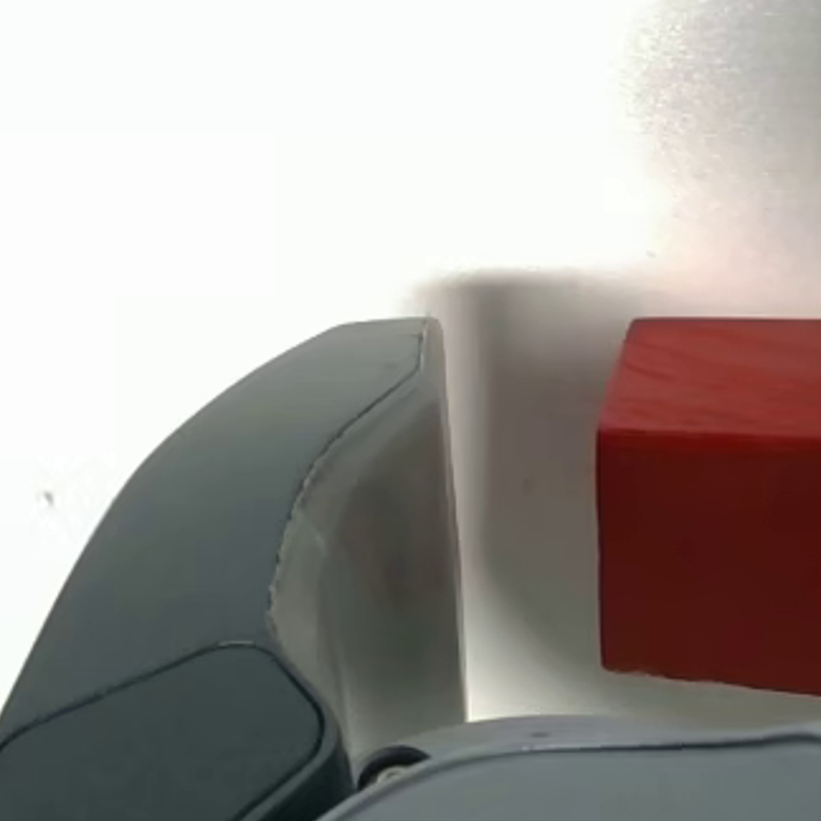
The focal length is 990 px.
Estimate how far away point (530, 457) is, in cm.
17.8
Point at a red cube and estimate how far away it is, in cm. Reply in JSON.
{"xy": [756, 442], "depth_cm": 12.0}
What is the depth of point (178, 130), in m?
0.169
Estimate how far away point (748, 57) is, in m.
0.139
